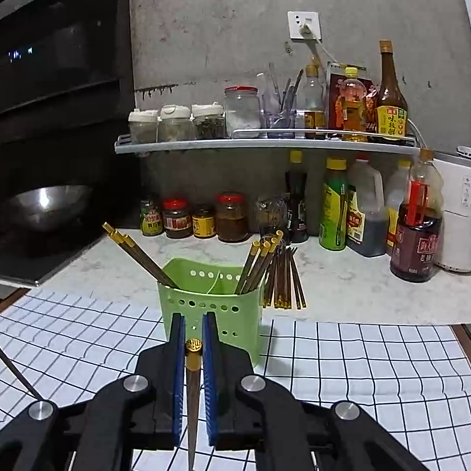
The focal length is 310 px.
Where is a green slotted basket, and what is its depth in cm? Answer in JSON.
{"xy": [241, 319], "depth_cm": 37.9}
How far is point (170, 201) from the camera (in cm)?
90.0
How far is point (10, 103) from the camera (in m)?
0.916
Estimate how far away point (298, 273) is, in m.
0.659
